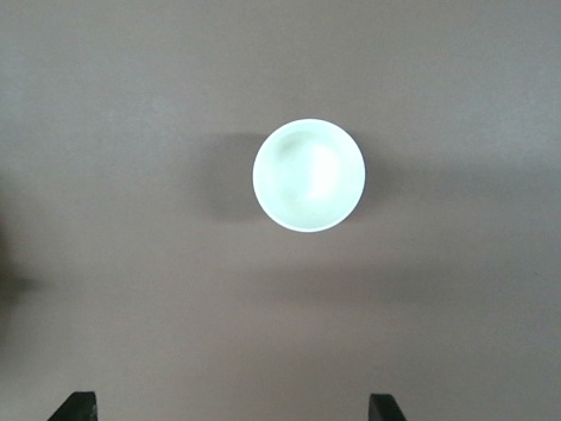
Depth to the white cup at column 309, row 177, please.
~15.7 inches.
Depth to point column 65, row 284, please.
~16.0 inches.
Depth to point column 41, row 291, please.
~16.0 inches.
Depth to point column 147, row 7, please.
~14.9 inches.
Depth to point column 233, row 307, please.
~16.3 inches.
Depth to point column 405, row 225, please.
~16.2 inches.
